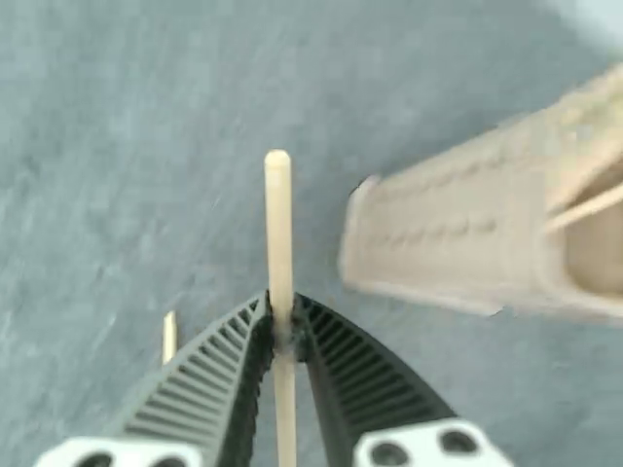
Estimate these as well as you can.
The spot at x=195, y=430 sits 79 millimetres from the camera.
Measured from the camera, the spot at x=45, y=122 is 235 millimetres away.
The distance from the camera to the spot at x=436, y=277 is 209 millimetres.
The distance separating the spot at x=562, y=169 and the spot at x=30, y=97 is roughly 253 millimetres.
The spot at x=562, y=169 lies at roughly 150 millimetres from the camera.
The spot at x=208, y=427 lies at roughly 80 millimetres from the camera.
